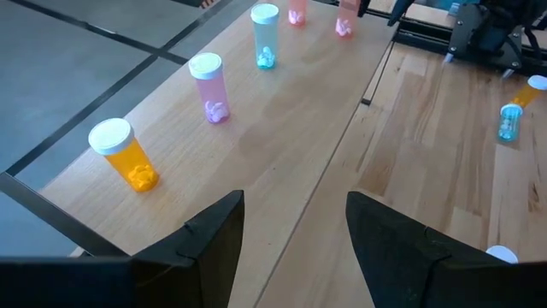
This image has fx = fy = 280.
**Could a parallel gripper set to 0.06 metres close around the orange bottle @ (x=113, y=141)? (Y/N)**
Y

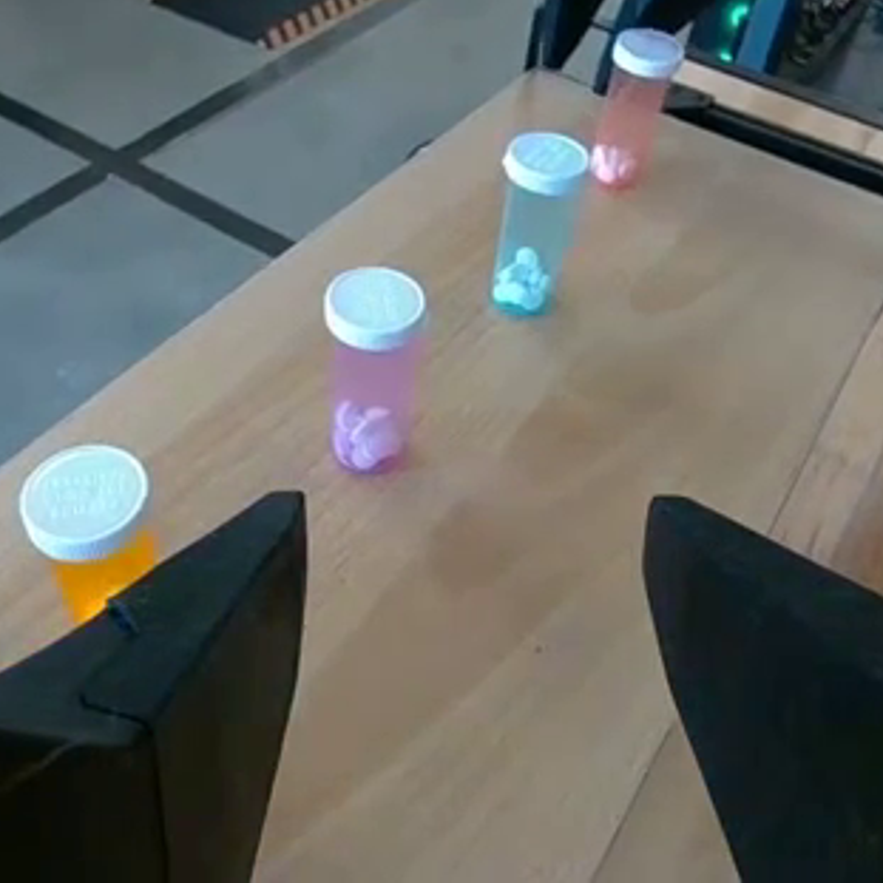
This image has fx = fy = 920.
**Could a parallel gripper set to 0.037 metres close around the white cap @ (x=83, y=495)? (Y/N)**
Y

